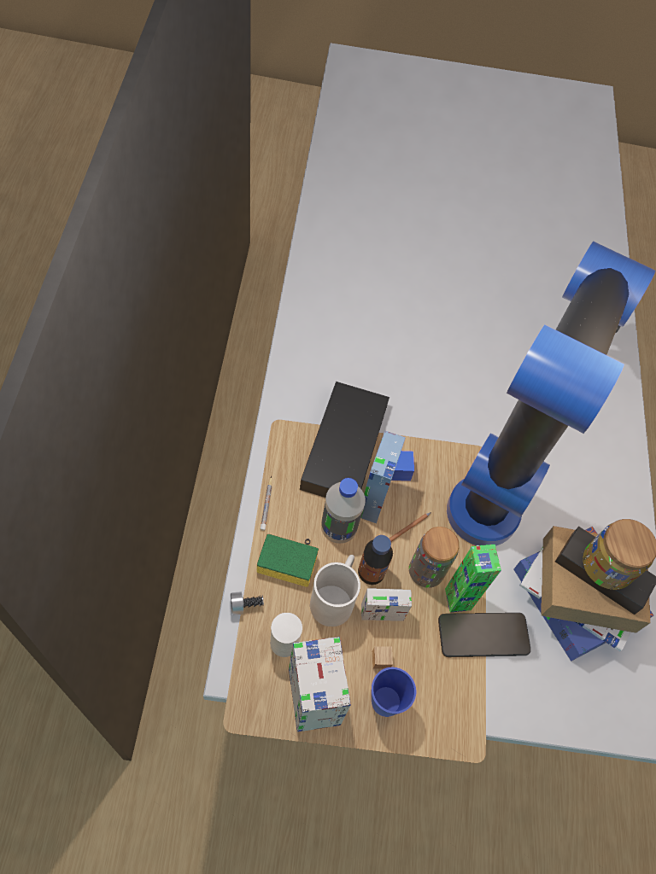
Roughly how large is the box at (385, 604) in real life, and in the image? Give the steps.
Physical span ≈ 8.2 cm
Endpoints: (361, 604), (411, 605)
Span in the image = √((411 − 361)² + (605 − 604)²) = 50 px
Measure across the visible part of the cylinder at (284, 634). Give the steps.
Physical span ≈ 4.6 cm
Endpoints: (271, 633), (300, 636)
Span in the image = √((300 − 271)² + (636 − 633)²) = 29 px
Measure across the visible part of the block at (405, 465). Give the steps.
Physical span ≈ 5.5 cm
Endpoints: (401, 479), (410, 452)
Span in the image = √((410 − 401)² + (479 − 452)²) = 28 px
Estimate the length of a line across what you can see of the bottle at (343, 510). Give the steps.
Physical span ≈ 6.3 cm
Endpoints: (324, 507), (361, 514)
Span in the image = √((361 − 324)² + (514 − 507)²) = 38 px
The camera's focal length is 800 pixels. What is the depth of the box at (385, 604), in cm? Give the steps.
Distance = focal length × physical span ÷ span in the image = 800 × 8.2 ÷ 50 = 131.2 cm
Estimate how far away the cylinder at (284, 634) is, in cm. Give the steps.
Distance = focal length × physical span ÷ span in the image = 800 × 4.6 ÷ 29 = 126.9 cm
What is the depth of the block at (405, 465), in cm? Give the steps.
Distance = focal length × physical span ÷ span in the image = 800 × 5.5 ÷ 28 = 157.1 cm
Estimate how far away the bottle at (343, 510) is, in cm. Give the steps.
Distance = focal length × physical span ÷ span in the image = 800 × 6.3 ÷ 38 = 132.6 cm
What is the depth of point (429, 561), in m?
1.326
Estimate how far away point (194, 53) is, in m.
1.544
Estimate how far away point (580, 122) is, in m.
2.105
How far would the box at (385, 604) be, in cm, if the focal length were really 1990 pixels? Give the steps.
Distance = focal length × physical span ÷ span in the image = 1990 × 8.2 ÷ 50 = 326.4 cm
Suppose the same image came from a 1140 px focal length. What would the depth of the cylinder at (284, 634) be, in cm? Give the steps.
Distance = focal length × physical span ÷ span in the image = 1140 × 4.6 ÷ 29 = 180.8 cm
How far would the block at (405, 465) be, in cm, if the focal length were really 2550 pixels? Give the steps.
Distance = focal length × physical span ÷ span in the image = 2550 × 5.5 ÷ 28 = 500.9 cm
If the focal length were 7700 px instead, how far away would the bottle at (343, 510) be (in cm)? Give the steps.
Distance = focal length × physical span ÷ span in the image = 7700 × 6.3 ÷ 38 = 1276.6 cm
